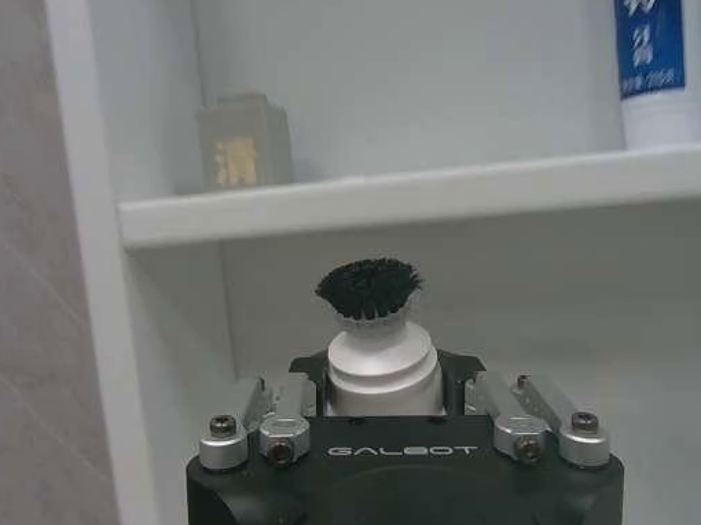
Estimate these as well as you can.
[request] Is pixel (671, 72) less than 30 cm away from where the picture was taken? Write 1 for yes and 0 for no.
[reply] 1
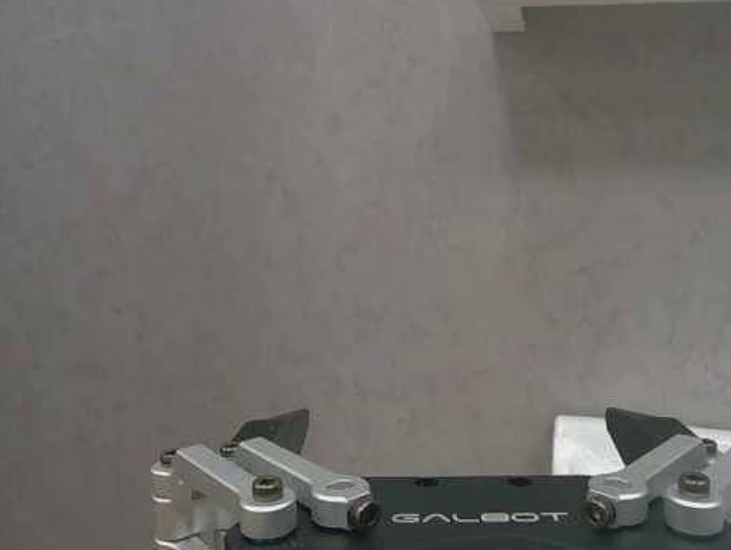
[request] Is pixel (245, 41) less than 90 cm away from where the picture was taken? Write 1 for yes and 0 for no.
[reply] 1
